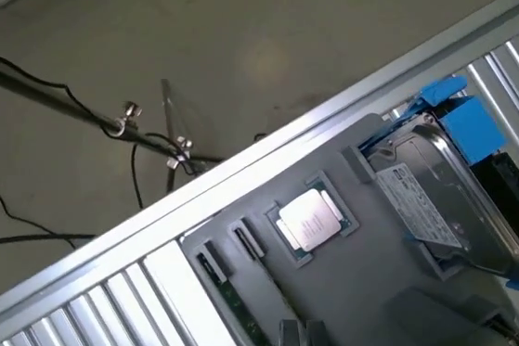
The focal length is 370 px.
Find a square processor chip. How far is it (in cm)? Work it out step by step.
Pixel: (310, 219)
Edge pixels: (295, 198), (325, 241)
Size in the image = √((325 − 295)² + (241 − 198)²) = 52 px
Actual size ≈ 4.3 cm
Depth = focal length × actual size / size in the image = 370 × 4.3 / 52 = 30.6 cm
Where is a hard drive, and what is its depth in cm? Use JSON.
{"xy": [442, 213], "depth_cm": 21.0}
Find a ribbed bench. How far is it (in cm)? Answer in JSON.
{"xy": [88, 338], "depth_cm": 32.2}
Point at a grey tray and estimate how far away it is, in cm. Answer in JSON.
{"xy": [385, 284], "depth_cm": 30.9}
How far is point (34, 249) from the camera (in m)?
1.14
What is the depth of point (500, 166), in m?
0.17
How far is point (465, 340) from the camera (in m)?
0.18
